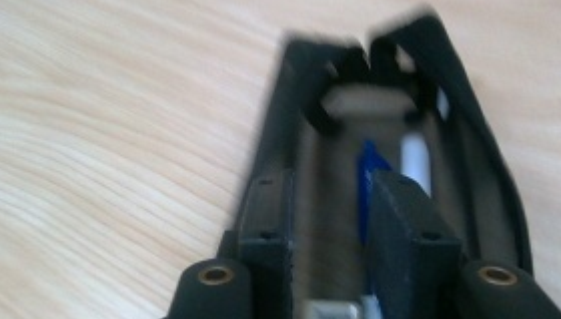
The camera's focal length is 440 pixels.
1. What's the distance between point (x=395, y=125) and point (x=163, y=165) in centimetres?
approx 12.3 cm
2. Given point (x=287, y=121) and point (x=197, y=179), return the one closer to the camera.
Closer: point (x=287, y=121)
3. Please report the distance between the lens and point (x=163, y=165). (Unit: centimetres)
23.5 cm or so.
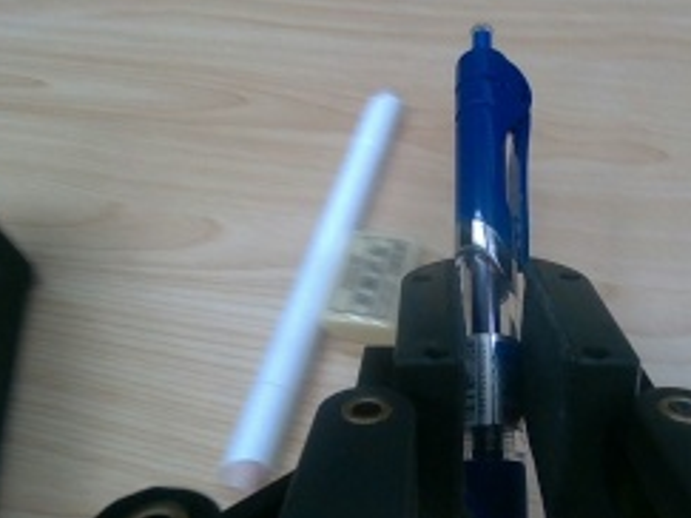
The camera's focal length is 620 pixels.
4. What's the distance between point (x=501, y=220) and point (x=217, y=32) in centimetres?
approx 21.7 cm
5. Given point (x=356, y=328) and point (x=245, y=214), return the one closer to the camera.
Closer: point (x=356, y=328)
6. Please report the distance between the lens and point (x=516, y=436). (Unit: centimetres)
9.1 cm or so.
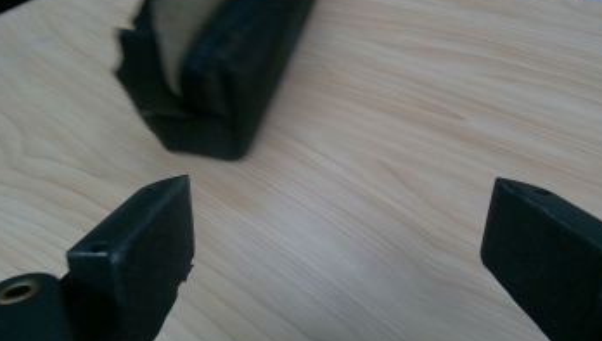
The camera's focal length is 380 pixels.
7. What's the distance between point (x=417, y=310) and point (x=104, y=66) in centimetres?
approx 27.6 cm
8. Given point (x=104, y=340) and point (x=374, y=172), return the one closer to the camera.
Closer: point (x=104, y=340)
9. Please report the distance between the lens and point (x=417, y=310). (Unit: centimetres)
15.5 cm or so.
